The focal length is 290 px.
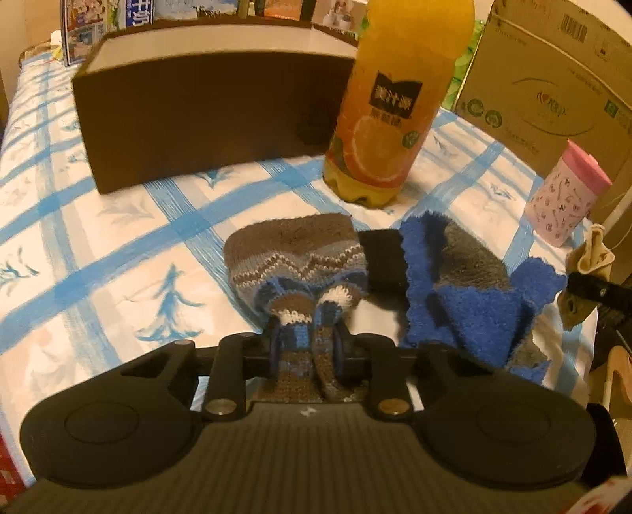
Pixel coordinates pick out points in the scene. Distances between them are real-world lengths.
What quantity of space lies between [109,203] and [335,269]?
0.686 feet

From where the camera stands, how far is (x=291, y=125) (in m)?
0.273

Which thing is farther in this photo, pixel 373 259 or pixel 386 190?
pixel 386 190

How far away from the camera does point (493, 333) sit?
0.137 meters

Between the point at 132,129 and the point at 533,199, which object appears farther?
the point at 533,199

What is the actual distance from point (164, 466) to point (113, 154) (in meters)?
0.247

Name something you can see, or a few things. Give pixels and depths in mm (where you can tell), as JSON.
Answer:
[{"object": "orange juice bottle", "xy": [389, 106], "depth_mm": 206}, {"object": "patterned knit sock", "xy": [296, 257], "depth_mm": 162}, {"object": "bench", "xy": [118, 245], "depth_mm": 196}, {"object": "brown box", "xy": [205, 115], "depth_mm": 221}, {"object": "big cardboard carton", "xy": [553, 79]}]

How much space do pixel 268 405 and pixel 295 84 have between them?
25.5cm

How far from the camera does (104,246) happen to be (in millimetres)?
193

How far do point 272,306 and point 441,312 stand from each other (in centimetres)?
9.7

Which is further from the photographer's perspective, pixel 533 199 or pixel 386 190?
pixel 533 199

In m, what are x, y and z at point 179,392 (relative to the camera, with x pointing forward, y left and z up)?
(0.072, 0.037, -0.041)

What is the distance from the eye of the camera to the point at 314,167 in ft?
1.000

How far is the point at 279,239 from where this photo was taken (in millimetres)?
170

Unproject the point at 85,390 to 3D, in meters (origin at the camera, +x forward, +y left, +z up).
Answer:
(0.053, 0.057, -0.036)

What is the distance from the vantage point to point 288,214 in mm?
253

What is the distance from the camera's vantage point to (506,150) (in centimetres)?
49.0

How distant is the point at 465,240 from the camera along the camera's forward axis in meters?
0.159
